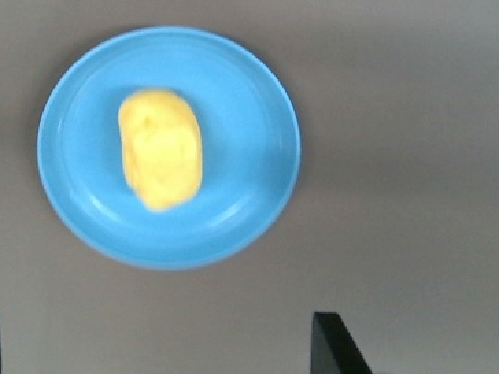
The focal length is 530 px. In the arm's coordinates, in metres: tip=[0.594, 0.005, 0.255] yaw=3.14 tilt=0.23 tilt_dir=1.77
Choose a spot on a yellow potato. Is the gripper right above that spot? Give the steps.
Yellow potato: pixel (159, 129)
Spot straight below the gripper: (160, 110)
Error right in the picture ≈ -0.001 m
Error up in the picture ≈ -0.012 m
Picture right, in the arm's axes = (cos(yaw), sin(yaw)) = (cos(3.14), sin(3.14)) = (-1.000, 0.002)
Picture up, in the arm's axes = (-sin(yaw), cos(yaw)) = (-0.002, -1.000)
Move = error right · picture right + error up · picture up = -0.001 · (-1.000, 0.002) + (-0.012) · (-0.002, -1.000) = (0.001, 0.012) m
New position = tip + move = (0.594, 0.005) + (0.001, 0.012) = (0.595, 0.017) m
Distance to move = √(0.001² + 0.012²) = 0.012 m
Lined up (within 0.02 m)? 0.012 < 0.02, so yes
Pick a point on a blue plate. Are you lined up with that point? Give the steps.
Blue plate: pixel (251, 141)
Spot straight below the gripper: (160, 110)
Error right in the picture ≈ 0.069 m
Error up in the picture ≈ -0.037 m
Picture right, in the arm's axes = (cos(yaw), sin(yaw)) = (cos(3.14), sin(3.14)) = (-1.000, 0.002)
Picture up, in the arm's axes = (-sin(yaw), cos(yaw)) = (-0.002, -1.000)
Move = error right · picture right + error up · picture up = 0.069 · (-1.000, 0.002) + (-0.037) · (-0.002, -1.000) = (-0.069, 0.037) m
New position = tip + move = (0.594, 0.005) + (-0.069, 0.037) = (0.525, 0.042) m
Distance to move = √((-0.069)² + 0.037²) = 0.078 m
Lined up (within 0.02 m)? 0.078 ≥ 0.02, so no
